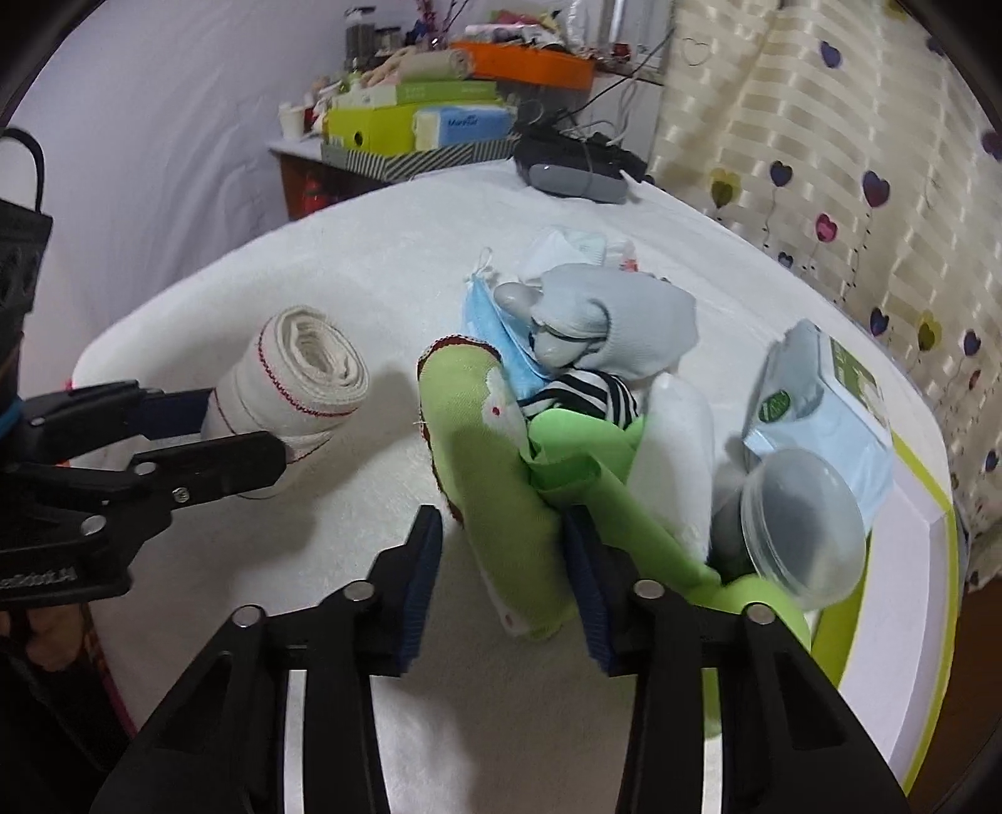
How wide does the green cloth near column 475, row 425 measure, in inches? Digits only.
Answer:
1.1
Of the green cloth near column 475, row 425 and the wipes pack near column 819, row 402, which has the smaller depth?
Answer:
green cloth
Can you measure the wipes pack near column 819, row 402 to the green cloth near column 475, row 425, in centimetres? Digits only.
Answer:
16.6
